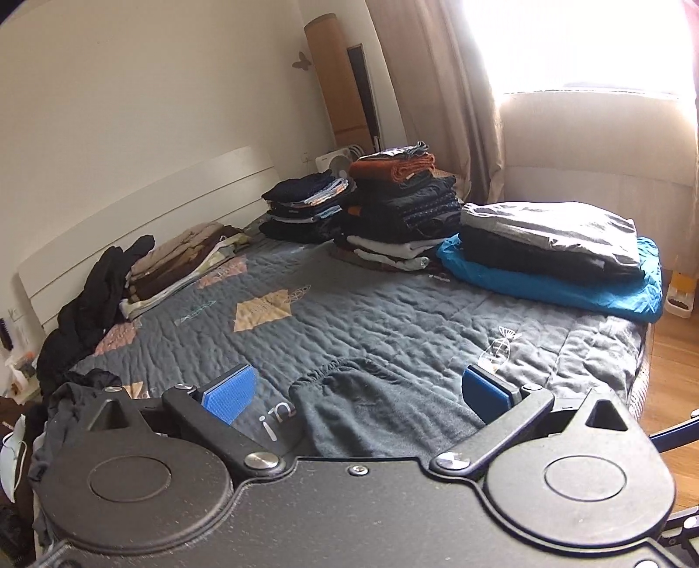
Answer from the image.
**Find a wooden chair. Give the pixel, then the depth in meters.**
I can't spot any wooden chair.

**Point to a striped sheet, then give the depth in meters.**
I can't tell, because I don't see any striped sheet.

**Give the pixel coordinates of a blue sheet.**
(557,285)

